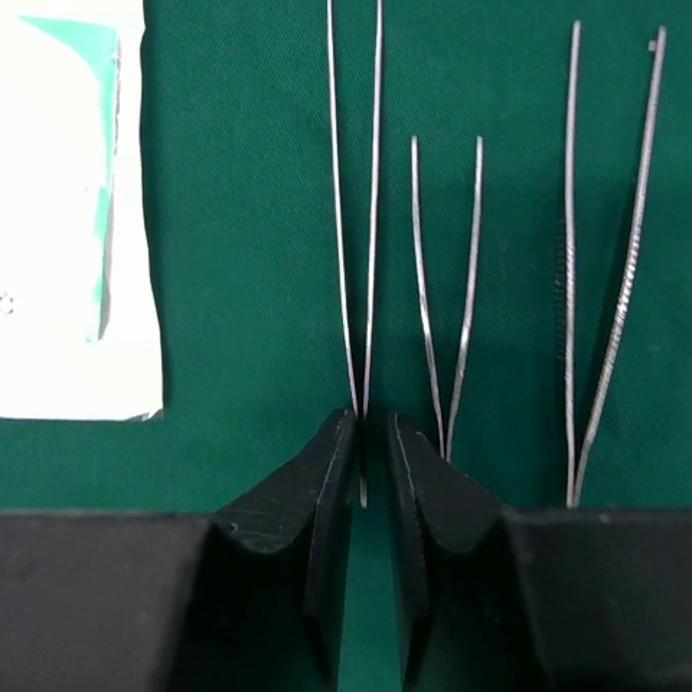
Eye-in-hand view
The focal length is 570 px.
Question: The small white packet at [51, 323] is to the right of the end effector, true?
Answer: Nope.

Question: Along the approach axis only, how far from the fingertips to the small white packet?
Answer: 0.8 inches.

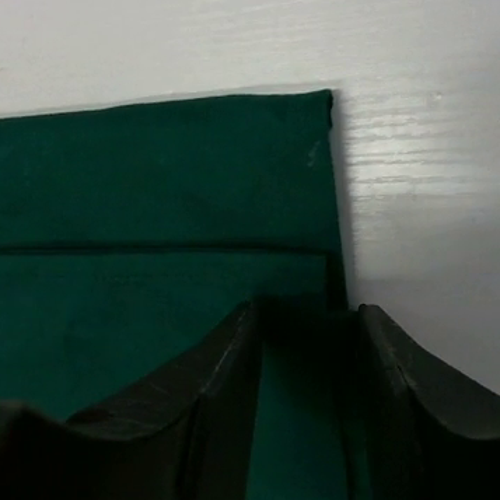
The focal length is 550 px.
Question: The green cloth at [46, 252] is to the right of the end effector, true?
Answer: Nope.

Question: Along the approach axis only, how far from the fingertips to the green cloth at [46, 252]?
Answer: 1.0 inches.

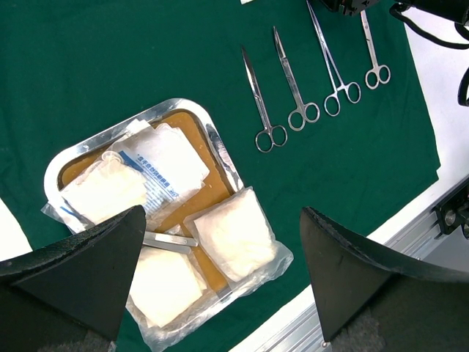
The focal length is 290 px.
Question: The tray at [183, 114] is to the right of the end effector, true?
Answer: Nope.

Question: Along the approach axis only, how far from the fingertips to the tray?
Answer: 7.3 inches.

